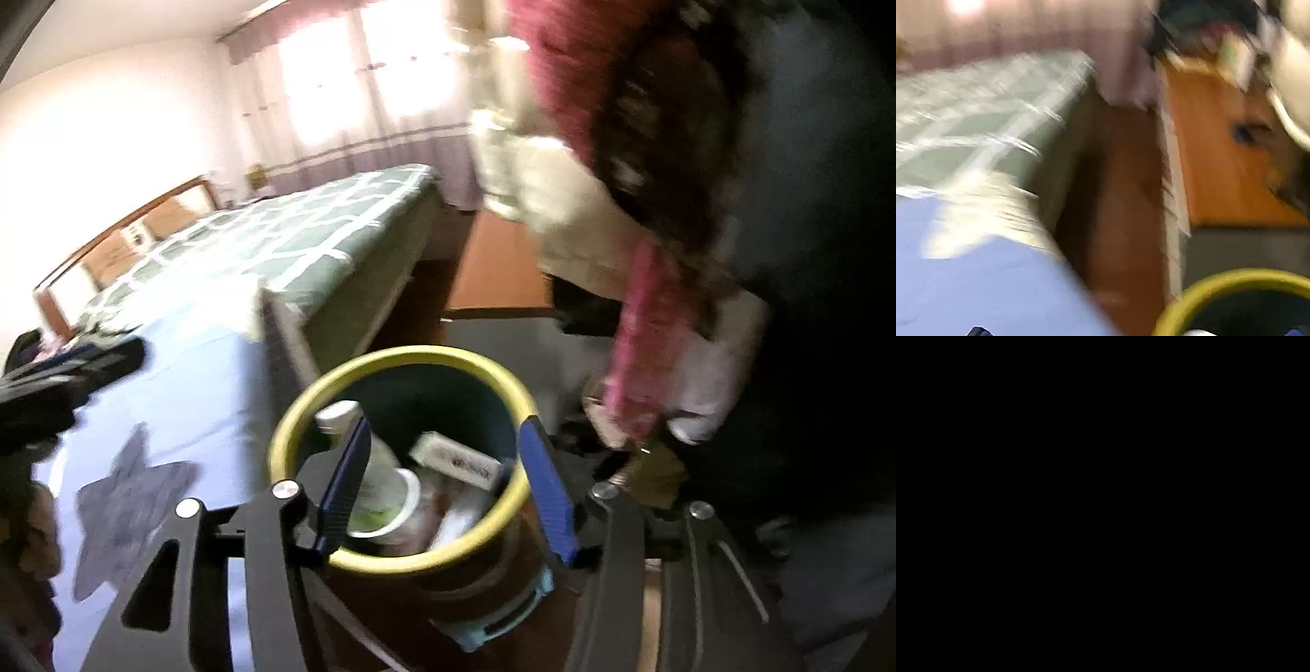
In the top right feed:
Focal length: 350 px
* **deeper object, the green checked bed at (x=909, y=145) vs the yellow-rimmed trash bin at (x=1270, y=275):** The green checked bed.
* **the wooden desk at (x=1225, y=162) compared to the spot at (x=1151, y=165), nearer:** The wooden desk at (x=1225, y=162).
* **the spot at (x=1260, y=296) depth (from camera):** 34 cm.
